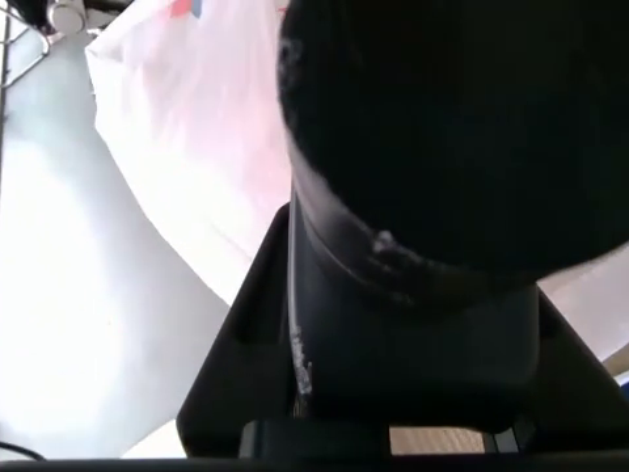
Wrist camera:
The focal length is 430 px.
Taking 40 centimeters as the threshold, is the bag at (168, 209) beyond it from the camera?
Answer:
no
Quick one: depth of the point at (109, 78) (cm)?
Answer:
Seen from the camera, the point at (109, 78) lies at a depth of 18.0 centimeters.
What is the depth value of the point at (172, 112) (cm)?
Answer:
The depth of the point at (172, 112) is 19.3 centimeters.
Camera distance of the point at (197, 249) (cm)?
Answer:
The point at (197, 249) has a depth from the camera of 17.5 centimeters.
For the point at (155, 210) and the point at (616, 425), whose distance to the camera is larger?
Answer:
In this photo, of the point at (155, 210) and the point at (616, 425), the more distant one is the point at (155, 210).
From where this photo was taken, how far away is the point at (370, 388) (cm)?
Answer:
The point at (370, 388) appears at a camera distance of 6.9 centimeters.
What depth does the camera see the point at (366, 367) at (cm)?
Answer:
The point at (366, 367) is at a depth of 6.8 centimeters.
